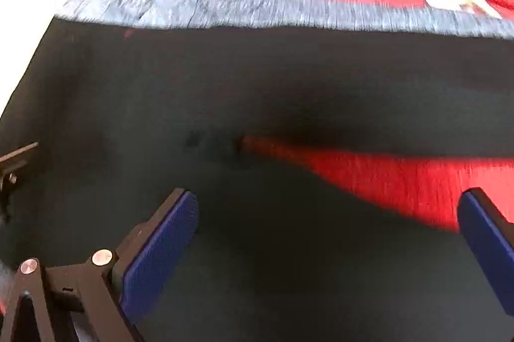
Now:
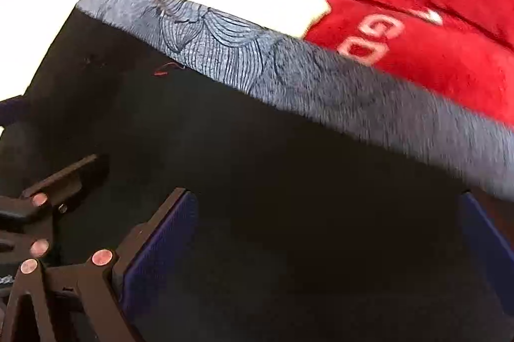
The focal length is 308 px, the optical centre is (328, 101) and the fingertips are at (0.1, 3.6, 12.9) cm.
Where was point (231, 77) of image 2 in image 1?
[175, 22]
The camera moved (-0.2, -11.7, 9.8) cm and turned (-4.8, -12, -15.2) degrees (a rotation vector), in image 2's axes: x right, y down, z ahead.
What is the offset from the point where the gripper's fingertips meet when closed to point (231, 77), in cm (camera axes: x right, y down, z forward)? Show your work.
In image 1: (175, 22)
Lens distortion: too large to triangulate
Estimated depth: about 20.8 cm
Right of the camera: about -6.8 cm
Down from the camera: about -1.7 cm
Offset = (right, down, depth) - fingertips = (-6.8, -1.7, 20.8) - (0.1, 3.6, 12.9) = (-6.9, -5.3, 7.9) cm
Would closing now pinch that exact spot? no
